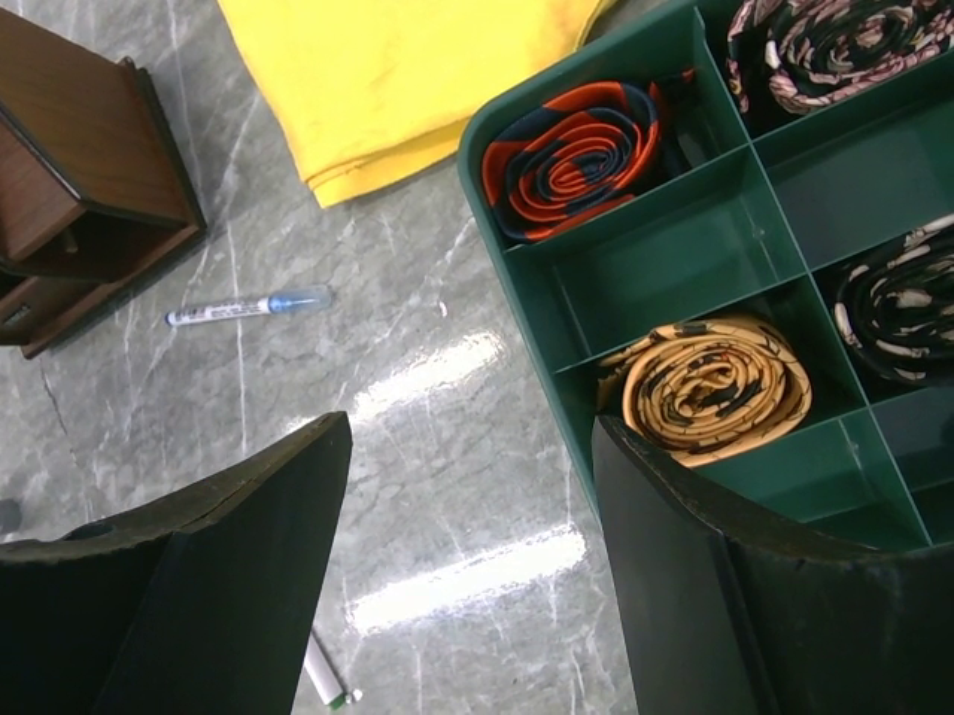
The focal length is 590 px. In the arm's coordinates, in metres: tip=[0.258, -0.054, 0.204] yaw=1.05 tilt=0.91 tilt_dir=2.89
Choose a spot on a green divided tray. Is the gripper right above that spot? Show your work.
Green divided tray: pixel (753, 231)
Spot straight below the gripper: (566, 394)
Offset right in the picture ≈ 0.083 m
Offset up in the picture ≈ 0.081 m
Picture right, in the arm's axes = (cos(yaw), sin(yaw)) = (cos(1.05), sin(1.05)) = (0.498, 0.867)
Picture up, in the arm's axes = (-sin(yaw), cos(yaw)) = (-0.867, 0.498)
Move = offset right × picture right + offset up × picture up = 0.083 × (0.498, 0.867) + 0.081 × (-0.867, 0.498) = (-0.029, 0.112) m
New position = tip + move = (0.258, -0.054) + (-0.029, 0.112) = (0.229, 0.058) m
Distance to move = √((-0.029)² + 0.112²) = 0.116 m
Lined up (within 0.02 m)? 0.116 ≥ 0.02, so no
